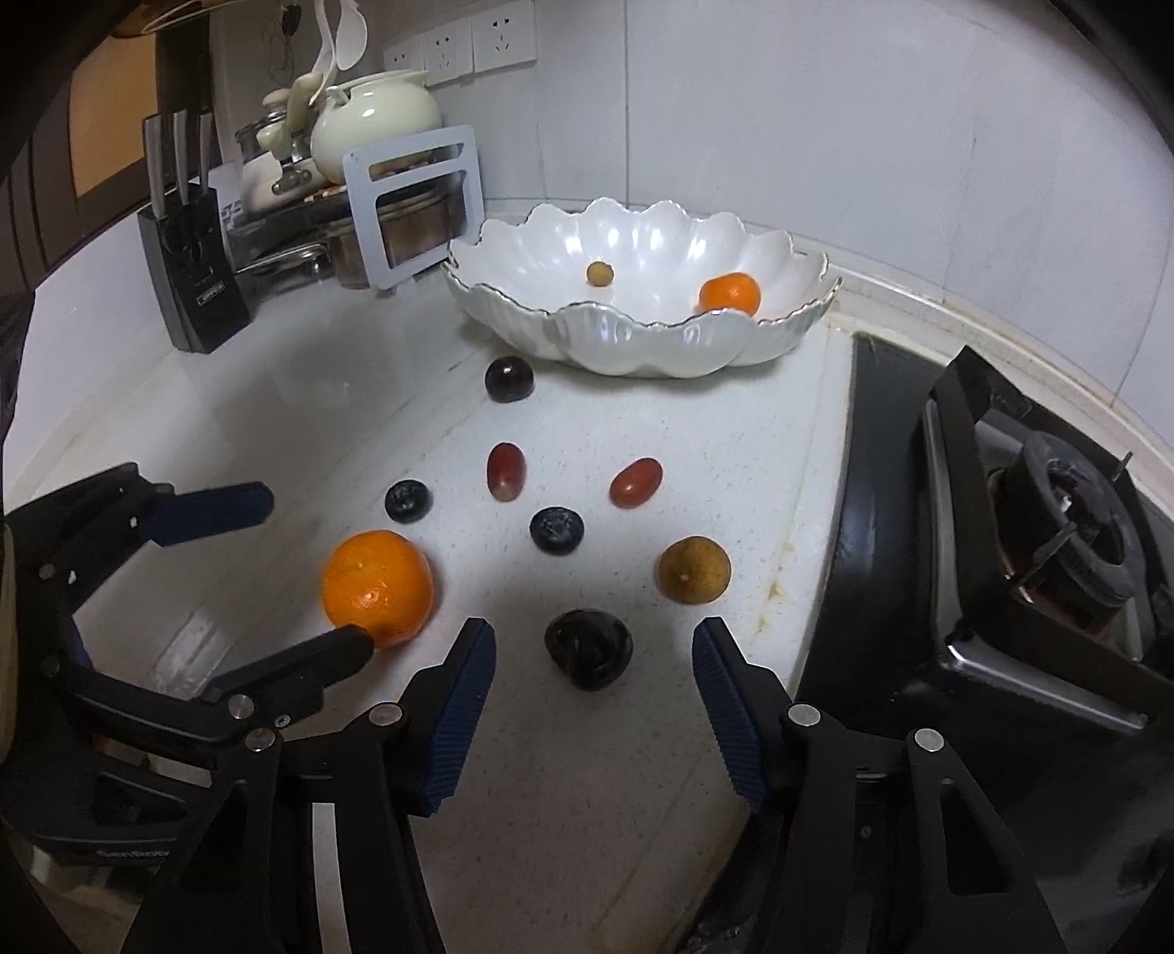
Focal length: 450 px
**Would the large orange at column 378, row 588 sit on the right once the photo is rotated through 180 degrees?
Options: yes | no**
yes

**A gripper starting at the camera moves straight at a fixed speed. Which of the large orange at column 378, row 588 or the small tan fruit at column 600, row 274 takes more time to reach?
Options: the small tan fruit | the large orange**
the small tan fruit

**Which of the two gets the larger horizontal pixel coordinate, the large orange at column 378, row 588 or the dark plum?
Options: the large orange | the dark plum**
the dark plum

